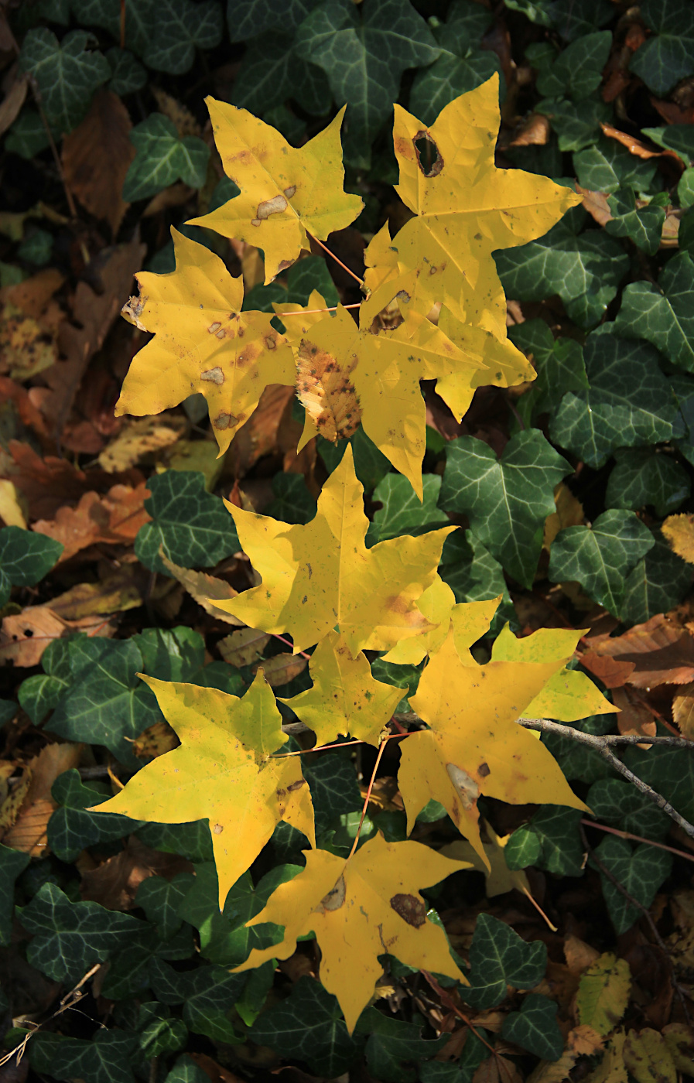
Q1. Looking at this photo, what's the depth of the green-tinged yellow leaf at (x=221, y=774)?
1: 17.2 cm
2: 8.8 cm
3: 66.4 cm
4: 33.8 cm
A1. 4

Q2. Measure how far the cluster of yellow leaves at (x=358, y=706) and the yellow maple leaf at (x=466, y=205) are from each other.
1: 94.1 cm
2: 20.8 cm
3: 34.4 cm
4: 56.9 cm
A2. 2

Q3. How far does the cluster of yellow leaves at (x=358, y=706) lie from the point of view of this shot?
1: 15.6 cm
2: 33.8 cm
A3. 2

Q4. What's the as-the-crow-flies distance from the green-tinged yellow leaf at (x=221, y=774) to the spot at (x=625, y=346)?
1: 31.2 cm
2: 128.9 cm
3: 262.2 cm
4: 63.4 cm
A4. 1

Q5. please estimate depth for the spot at (x=293, y=610)
1: 188.4 cm
2: 107.4 cm
3: 61.2 cm
4: 34.8 cm
A5. 4

